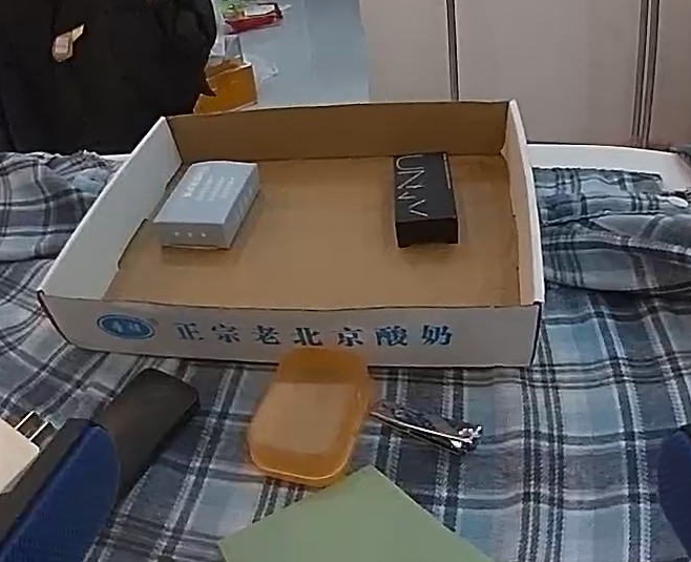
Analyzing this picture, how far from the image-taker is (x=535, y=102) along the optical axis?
1661 mm

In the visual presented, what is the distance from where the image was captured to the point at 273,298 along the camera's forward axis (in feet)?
1.093

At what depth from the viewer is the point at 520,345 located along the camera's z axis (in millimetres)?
268

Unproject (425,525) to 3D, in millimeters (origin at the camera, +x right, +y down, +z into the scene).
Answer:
(26, 82, 203)

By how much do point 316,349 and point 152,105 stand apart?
1358 mm

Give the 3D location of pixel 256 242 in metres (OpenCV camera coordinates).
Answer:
(-0.051, -0.022, 0.371)

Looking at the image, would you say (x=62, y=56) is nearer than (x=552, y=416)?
No

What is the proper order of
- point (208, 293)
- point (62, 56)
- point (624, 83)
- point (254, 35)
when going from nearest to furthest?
1. point (208, 293)
2. point (62, 56)
3. point (624, 83)
4. point (254, 35)

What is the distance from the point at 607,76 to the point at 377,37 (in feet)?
2.085

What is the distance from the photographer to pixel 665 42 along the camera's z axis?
1432mm

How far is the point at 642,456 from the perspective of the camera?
0.769 feet

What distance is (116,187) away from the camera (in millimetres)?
369

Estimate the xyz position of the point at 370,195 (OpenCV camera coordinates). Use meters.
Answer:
(0.015, -0.052, 0.392)

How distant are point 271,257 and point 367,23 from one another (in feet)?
4.860

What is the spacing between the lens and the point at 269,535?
21.8 cm

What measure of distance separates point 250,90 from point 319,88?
26.8cm

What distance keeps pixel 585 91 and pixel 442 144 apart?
138.4 centimetres

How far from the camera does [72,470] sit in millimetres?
91

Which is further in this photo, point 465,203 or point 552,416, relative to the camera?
point 465,203

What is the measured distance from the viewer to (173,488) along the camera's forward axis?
25.4 cm

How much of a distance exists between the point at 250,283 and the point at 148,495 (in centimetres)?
13.3

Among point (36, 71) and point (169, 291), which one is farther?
point (36, 71)

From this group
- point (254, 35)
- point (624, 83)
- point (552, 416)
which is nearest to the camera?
point (552, 416)
